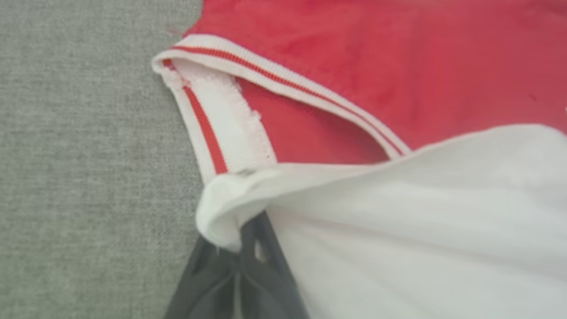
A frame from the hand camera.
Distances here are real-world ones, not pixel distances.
Operator: Can you measure the point at 562,205 to the point at 265,314?
Robot: 10.5 centimetres
Operator: Need the closer of the point at 265,314 and the point at 485,259 to the camera.
Robot: The point at 265,314
Operator: Are the camera and the point at 527,5 separated by more than 31 centimetres?
Robot: No
Operator: What's the straight distance from the point at 210,237 over to the point at 25,86?
Robot: 8.6 centimetres
Operator: the depth at the point at 25,86?
Robot: 11.9 centimetres
